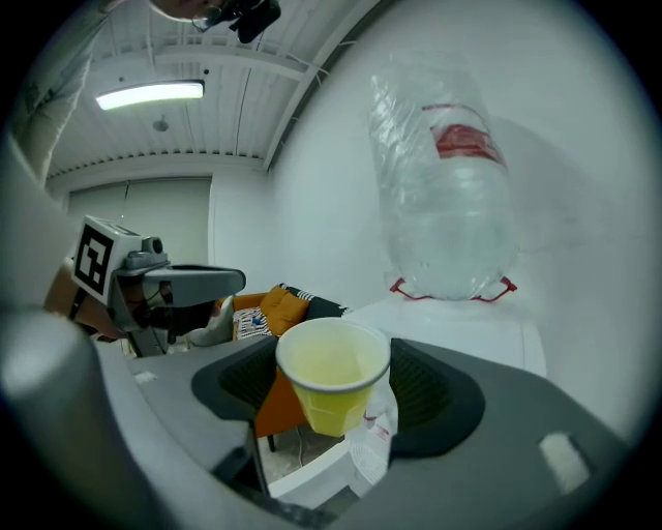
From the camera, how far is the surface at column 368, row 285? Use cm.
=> 78.1 cm
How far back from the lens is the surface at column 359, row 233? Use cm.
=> 82.3 cm
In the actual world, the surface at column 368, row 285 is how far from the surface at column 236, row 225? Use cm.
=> 246.4 cm
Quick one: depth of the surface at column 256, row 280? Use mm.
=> 2406 mm
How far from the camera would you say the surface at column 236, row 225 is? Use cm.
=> 230.0 cm
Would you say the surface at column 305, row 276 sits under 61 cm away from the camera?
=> no
